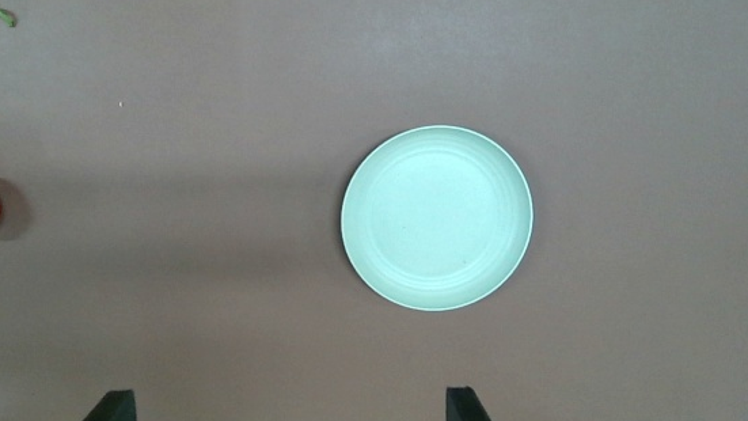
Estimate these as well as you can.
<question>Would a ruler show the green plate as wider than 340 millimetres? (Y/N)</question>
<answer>N</answer>
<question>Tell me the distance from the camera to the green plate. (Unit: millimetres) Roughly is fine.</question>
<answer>Around 632 millimetres</answer>
